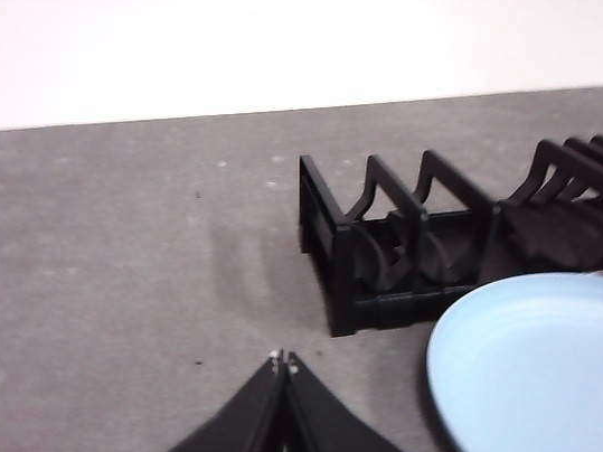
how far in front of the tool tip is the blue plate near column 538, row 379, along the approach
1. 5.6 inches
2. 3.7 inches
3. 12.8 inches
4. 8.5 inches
1
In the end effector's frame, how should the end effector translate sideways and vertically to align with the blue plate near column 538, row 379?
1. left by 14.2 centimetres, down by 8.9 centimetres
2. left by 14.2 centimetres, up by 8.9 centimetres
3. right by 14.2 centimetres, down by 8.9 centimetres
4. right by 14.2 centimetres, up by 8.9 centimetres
3
